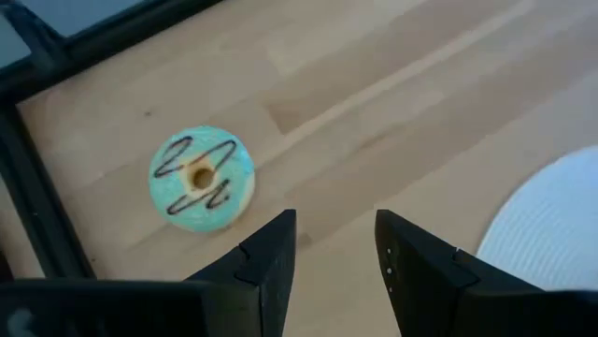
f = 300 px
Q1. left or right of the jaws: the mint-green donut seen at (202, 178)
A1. left

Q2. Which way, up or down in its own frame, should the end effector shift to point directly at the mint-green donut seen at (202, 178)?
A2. down

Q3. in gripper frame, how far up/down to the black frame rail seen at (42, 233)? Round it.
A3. 0.07 m down

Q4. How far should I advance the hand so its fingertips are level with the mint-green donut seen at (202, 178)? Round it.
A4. 0.12 m

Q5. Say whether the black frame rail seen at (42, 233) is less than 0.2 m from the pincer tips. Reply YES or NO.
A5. NO

